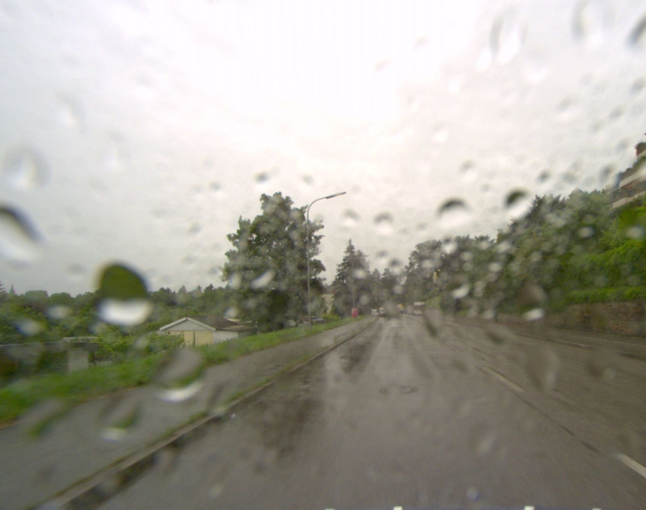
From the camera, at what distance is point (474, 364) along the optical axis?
9962 millimetres

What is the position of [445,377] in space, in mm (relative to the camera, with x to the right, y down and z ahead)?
(2870, 2842, 8442)

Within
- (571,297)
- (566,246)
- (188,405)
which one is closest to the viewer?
(188,405)

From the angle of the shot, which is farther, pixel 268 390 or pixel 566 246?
pixel 566 246

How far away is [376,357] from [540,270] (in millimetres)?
15858

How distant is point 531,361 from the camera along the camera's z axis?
9955mm

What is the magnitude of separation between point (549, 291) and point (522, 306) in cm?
460

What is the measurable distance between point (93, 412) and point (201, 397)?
5.20ft

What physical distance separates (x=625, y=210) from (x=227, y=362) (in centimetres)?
2644

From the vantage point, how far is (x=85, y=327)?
4356 cm

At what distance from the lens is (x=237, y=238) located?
36968 mm

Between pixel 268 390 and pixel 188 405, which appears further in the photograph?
pixel 268 390

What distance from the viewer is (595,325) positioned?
52.9 ft

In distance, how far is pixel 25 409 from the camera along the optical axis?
6.21 m

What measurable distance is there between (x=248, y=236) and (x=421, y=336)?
790 inches

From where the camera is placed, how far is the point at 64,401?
665 cm

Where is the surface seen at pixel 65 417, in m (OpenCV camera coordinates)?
(-3.71, 2.45, 6.32)

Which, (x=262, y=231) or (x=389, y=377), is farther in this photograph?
(x=262, y=231)

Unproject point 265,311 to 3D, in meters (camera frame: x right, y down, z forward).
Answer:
(-4.81, 5.18, 36.16)

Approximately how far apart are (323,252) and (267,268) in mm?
6515

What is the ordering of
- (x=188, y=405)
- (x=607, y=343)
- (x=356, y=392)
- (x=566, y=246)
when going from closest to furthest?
(x=188, y=405) < (x=356, y=392) < (x=607, y=343) < (x=566, y=246)

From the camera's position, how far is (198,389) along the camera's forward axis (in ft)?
27.3

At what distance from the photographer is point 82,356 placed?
17105 millimetres
